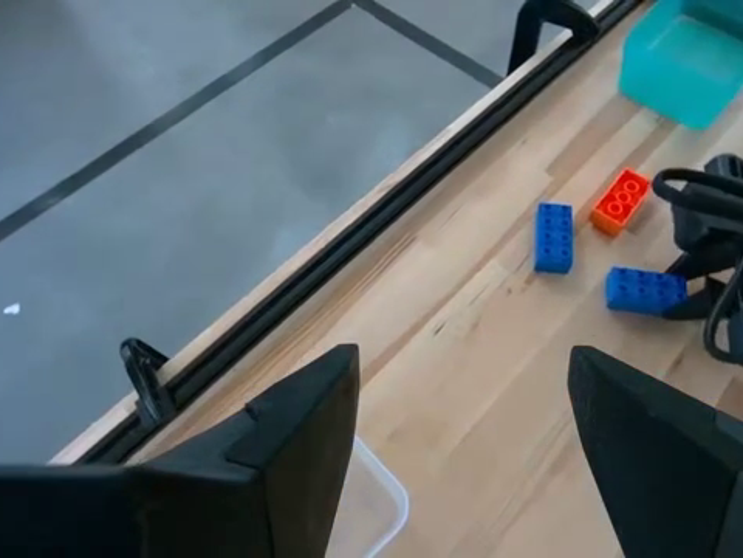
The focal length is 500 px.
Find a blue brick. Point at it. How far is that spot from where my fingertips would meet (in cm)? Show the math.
Where the fingertips would meet: pixel (473, 371), depth ≈ 11.0 cm
Blue brick: pixel (643, 292), depth ≈ 42.6 cm
Forward = object depth - fingertip depth = 42.6 - 11.0 = 31.6 cm
Right of the fingertips ≈ 17.4 cm
Down from the fingertips ≈ -1.2 cm
Distance = √(forward² + right² + down²) = √(31.6² + 17.4² + (-1.2)²) = 36.1 cm
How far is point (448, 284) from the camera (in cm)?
45.6
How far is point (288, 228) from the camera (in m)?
1.57
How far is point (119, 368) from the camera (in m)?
1.38
